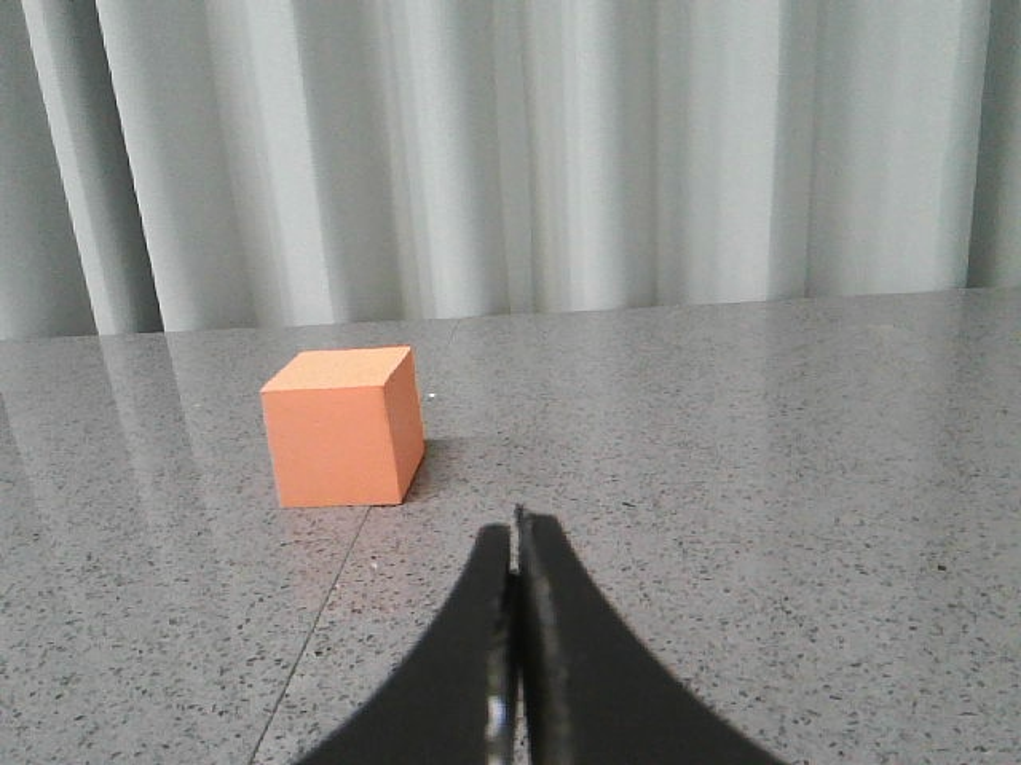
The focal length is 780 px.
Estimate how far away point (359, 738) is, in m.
0.065
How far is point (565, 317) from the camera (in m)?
0.688
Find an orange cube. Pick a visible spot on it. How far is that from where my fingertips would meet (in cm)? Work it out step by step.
Where the fingertips would meet: pixel (525, 579), depth ≈ 11.7 cm
Orange cube: pixel (342, 410), depth ≈ 36.9 cm
Ahead = object depth − fingertip depth = 36.9 − 11.7 = 25.2 cm
Right of the fingertips ≈ -8.0 cm
Down from the fingertips ≈ -1.0 cm
Distance = √(ahead² + right² + down²) = √(25.2² + (-8.0)² + (-1.0)²) = 26.5 cm
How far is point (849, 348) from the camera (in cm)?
55.7
